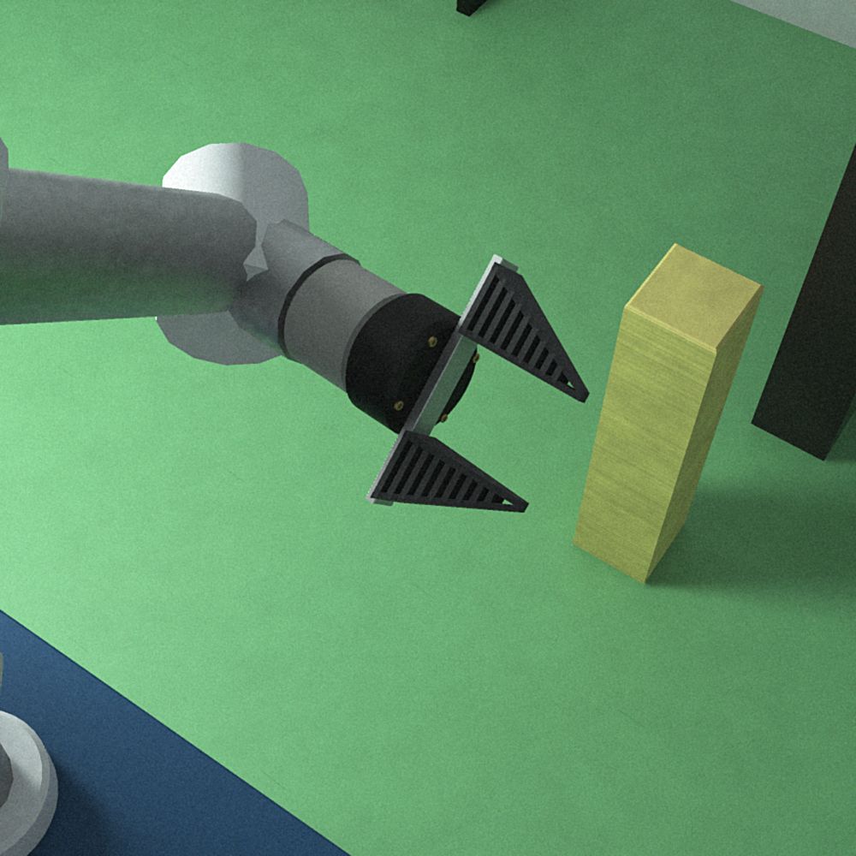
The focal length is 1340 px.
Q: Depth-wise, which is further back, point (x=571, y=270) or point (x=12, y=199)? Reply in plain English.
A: Point (x=571, y=270) is more distant.
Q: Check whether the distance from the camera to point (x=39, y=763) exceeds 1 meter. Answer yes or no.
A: No
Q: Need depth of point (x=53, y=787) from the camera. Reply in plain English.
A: Approximately 0.88 meters.
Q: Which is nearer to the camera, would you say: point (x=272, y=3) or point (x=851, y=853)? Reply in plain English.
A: The nearer one is point (x=851, y=853).
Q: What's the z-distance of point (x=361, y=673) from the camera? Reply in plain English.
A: 1.77 meters or so.
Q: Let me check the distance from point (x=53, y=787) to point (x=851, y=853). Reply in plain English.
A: It comes to 1.12 meters.
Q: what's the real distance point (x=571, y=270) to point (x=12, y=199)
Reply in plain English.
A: Roughly 1.76 meters.
